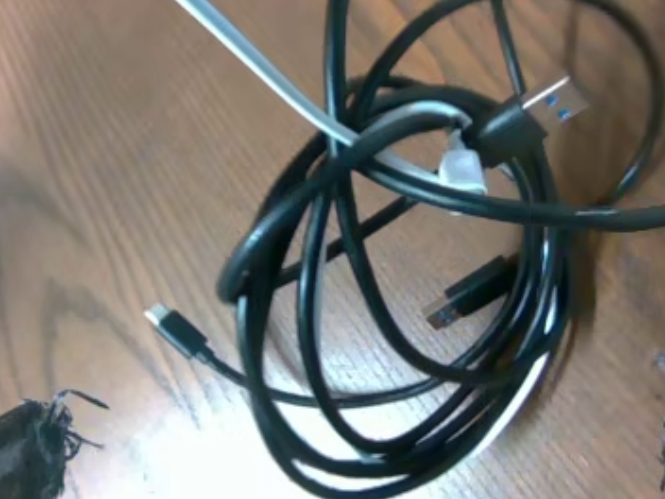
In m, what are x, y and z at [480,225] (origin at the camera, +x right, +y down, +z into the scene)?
(0.062, -0.010, 0.256)

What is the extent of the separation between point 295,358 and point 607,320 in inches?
5.18

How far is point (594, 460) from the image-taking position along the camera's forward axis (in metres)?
0.224

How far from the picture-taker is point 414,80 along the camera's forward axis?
27.6 centimetres

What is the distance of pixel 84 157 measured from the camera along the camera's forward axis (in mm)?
349

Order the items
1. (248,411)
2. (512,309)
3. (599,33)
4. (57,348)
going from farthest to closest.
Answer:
(57,348)
(248,411)
(599,33)
(512,309)

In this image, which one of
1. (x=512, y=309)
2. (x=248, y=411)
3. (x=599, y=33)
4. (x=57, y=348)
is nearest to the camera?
(x=512, y=309)

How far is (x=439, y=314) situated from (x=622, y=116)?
0.358 feet

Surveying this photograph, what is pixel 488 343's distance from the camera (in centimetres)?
23.5

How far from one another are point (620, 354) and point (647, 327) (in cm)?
1.4

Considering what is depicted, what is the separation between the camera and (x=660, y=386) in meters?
0.220

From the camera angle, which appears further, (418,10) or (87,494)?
(87,494)

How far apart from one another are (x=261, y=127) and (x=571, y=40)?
149 millimetres

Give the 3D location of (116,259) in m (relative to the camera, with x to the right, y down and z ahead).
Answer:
(-0.114, 0.005, 0.326)

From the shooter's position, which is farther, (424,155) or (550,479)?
(424,155)

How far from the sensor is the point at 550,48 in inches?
10.16

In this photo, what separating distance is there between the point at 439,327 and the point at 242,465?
0.108 m

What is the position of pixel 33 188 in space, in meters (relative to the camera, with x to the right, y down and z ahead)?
(-0.175, -0.036, 0.360)

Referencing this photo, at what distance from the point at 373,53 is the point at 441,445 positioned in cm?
17.8

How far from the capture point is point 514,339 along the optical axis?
0.232m

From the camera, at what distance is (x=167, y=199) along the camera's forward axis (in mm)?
321

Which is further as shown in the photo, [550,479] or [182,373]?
[182,373]

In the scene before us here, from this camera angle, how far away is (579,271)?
23.8 cm
